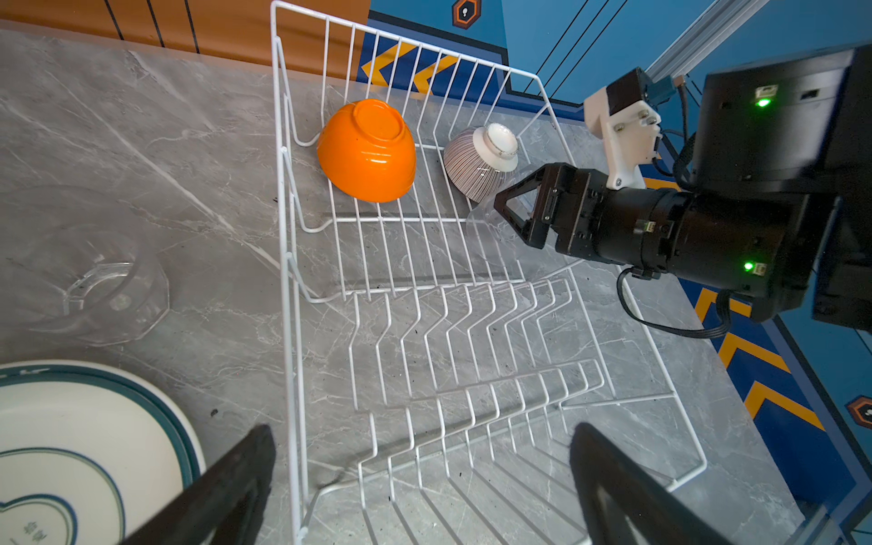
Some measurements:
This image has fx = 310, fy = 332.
> Relative to the dish rack at 473,371, tell me if the plate at 101,453 is right or left in the image.
A: right
B: left
B: left
> Quick one: in the image, is the orange bowl at 364,144 right of the plate at 101,453 or left of it?
A: left
B: right
B: right
> The orange bowl at 364,144 doesn't move, so does the plate at 101,453 have to travel farther from the camera or closer to the camera to get to it?
A: closer
B: farther
B: farther
> The orange bowl at 364,144 is the goal: which vertical direction on screen gets the plate at 101,453 there?
A: down
B: up
B: up
> Taking the plate at 101,453 as the reference, is the dish rack at 473,371 closer or farther from the camera's point of view?
A: farther
B: closer
A: farther
